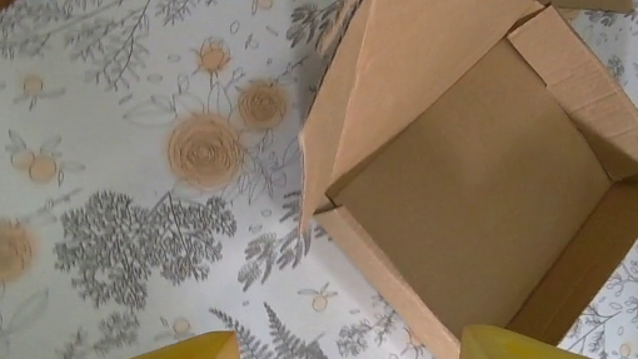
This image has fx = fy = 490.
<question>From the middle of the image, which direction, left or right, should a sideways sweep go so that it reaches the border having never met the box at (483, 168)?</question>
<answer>left</answer>
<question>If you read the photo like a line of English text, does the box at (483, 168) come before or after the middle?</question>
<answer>after</answer>
